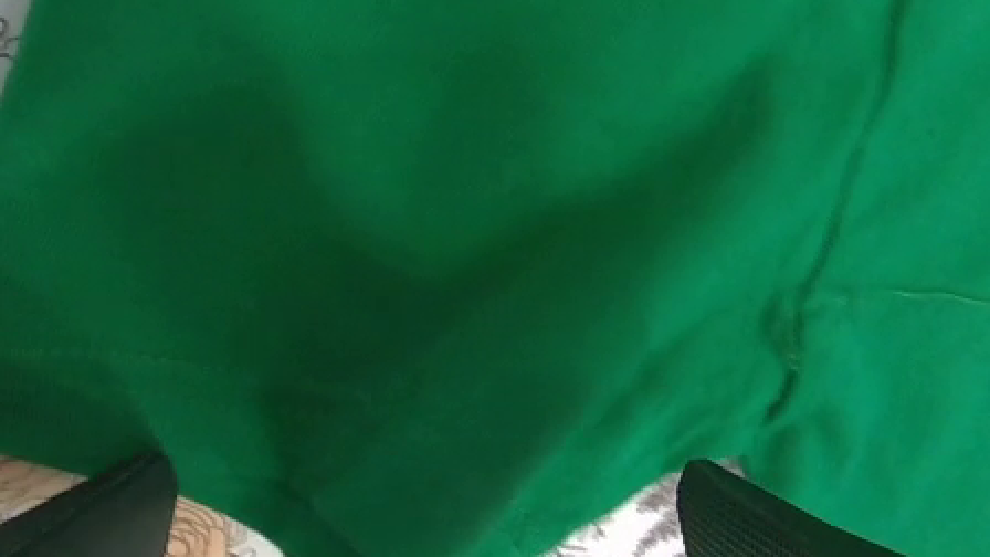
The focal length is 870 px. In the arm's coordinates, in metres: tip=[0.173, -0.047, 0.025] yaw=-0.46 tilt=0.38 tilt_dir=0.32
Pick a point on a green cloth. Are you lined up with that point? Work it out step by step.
Green cloth: at (445, 188)
Going straight down, the gripper lands at: (416, 479)
Error right in the image: about 0.007 m
Error up in the image: about 0.048 m
Image right, in the arm's axes = (cos(yaw), sin(yaw)) = (cos(-0.46), sin(-0.46)) = (0.896, -0.444)
Image up, in the arm's axes = (-sin(yaw), cos(yaw)) = (0.444, 0.896)
Move = error right * image right + error up * image up = 0.007 * (0.896, -0.444) + 0.048 * (0.444, 0.896) = (0.028, 0.040) m
Goal = tip + move = (0.173, -0.047) + (0.028, 0.040) = (0.201, -0.007) m
Length of the move = sqrt(0.028^2 + 0.040^2) = 0.049 m
Lined up (within 0.02 m)? 0.049 >= 0.02, so no
